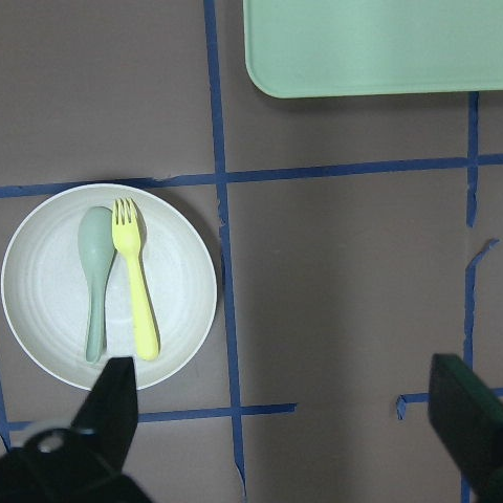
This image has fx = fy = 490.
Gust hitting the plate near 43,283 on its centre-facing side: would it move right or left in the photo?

left

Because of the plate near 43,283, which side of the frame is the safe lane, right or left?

right

